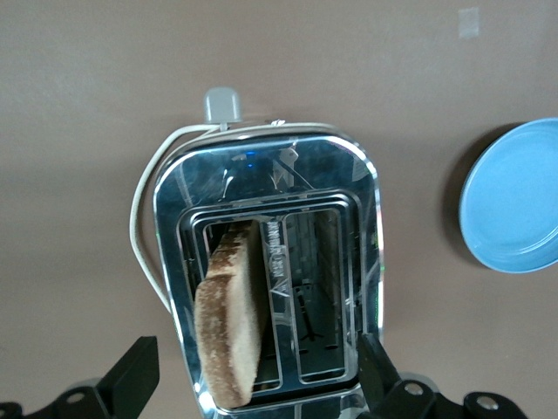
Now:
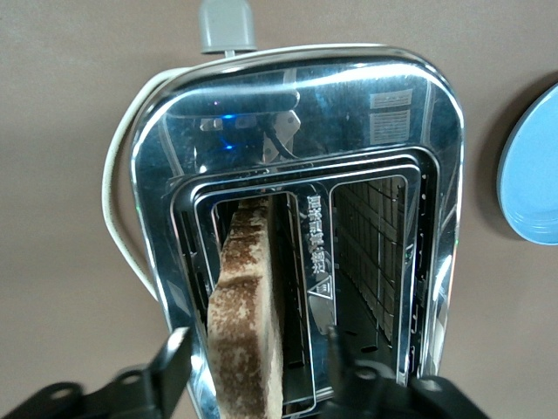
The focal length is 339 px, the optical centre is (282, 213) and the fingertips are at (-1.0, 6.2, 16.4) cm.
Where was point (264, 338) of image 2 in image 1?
[233, 314]
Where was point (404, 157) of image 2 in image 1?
[335, 196]
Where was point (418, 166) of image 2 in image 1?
[347, 202]
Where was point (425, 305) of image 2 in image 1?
[361, 308]
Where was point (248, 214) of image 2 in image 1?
[233, 235]
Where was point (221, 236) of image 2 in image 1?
[212, 248]
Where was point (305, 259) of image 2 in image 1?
[268, 266]
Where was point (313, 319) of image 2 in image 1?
[277, 313]
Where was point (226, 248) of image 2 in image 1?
[213, 256]
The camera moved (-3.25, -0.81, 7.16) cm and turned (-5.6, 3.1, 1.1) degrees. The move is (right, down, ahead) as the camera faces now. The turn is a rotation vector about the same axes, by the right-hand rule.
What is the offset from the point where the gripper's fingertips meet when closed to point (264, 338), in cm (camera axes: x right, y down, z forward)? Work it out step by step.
Match in image 1: (233, 314)
Lens distortion: small
Corrected for the turn = (233, 314) rotated by (5.6, -3.1, -1.1) degrees = (217, 281)
Shift in y = 281 − 338 = -57 px
Pixels from centre = 281 − 213 = 68 px
Depth = (focal length × move down − pixels from centre × move ahead) ÷ shift = (339 × (-0.81) − 68 × 7.16) ÷ (-57) = (-274.59 − 486.88) ÷ (-57) = -761.47 ÷ (-57) = 13.4 cm
Right of the camera = (x − centre x) × depth ÷ focal length = (264 − 282) × 13.4 ÷ 339 = -0.7 cm
Down from the camera = (y − centre y) × depth ÷ focal length = (338 − 213) × 13.4 ÷ 339 = 4.9 cm
From the fingertips = (right, down, depth) − fingertips = (-0.7, 4.9, 13.4) − (-1.0, 6.2, 16.4) = (0.3, -1.3, -3.0) cm
Between the fingers? maybe
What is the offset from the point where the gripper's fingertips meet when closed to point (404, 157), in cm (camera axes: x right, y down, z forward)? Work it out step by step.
Match in image 1: (335, 196)
Lens distortion: small
Corrected for the turn = (335, 196) rotated by (5.6, -3.1, -1.1) degrees = (316, 162)
Shift in x = 316 − 404 = -88 px
Pixels from centre = 316 − 282 = 34 px
Depth = (focal length × move right − pixels from centre × move ahead) ÷ shift = (339 × (-3.25) − 34 × 7.16) ÷ (-88) = (-1101.75 − 243.44) ÷ (-88) = -1345.19 ÷ (-88) = 15.3 cm
Right of the camera = (x − centre x) × depth ÷ focal length = (404 − 282) × 15.3 ÷ 339 = 5.5 cm
Down from the camera = (y − centre y) × depth ÷ focal length = (157 − 213) × 15.3 ÷ 339 = -2.5 cm
From the fingertips = (right, down, depth) − fingertips = (5.5, -2.5, 15.3) − (-1.0, 6.2, 16.4) = (6.5, -8.7, -1.1) cm
Between the fingers? no
